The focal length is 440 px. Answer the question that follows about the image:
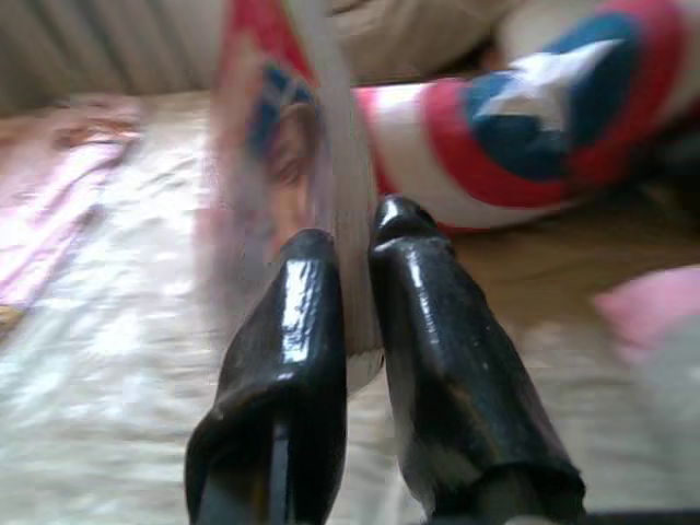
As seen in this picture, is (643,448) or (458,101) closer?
(643,448)

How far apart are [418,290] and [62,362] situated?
0.662 m

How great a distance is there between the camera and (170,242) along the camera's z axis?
0.765 meters

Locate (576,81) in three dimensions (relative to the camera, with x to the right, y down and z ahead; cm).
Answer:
(27.8, -21.4, 51.9)

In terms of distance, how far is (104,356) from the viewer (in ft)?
1.917

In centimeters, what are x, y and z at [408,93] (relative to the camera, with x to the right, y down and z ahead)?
(8.3, -21.9, 57.5)

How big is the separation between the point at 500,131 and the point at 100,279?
64.3 cm

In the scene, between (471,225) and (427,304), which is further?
(471,225)

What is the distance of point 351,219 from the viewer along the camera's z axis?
8.6cm

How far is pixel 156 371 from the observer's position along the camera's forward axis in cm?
55.2

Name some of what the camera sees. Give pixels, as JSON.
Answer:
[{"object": "thin booklet", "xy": [279, 143]}]

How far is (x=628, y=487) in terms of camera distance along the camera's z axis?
376mm

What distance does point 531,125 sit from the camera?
0.522 metres

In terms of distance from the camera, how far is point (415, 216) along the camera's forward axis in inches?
3.18

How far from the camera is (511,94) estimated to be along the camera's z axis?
0.540 meters

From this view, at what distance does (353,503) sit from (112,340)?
1.325 feet

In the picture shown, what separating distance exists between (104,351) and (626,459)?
0.615 meters
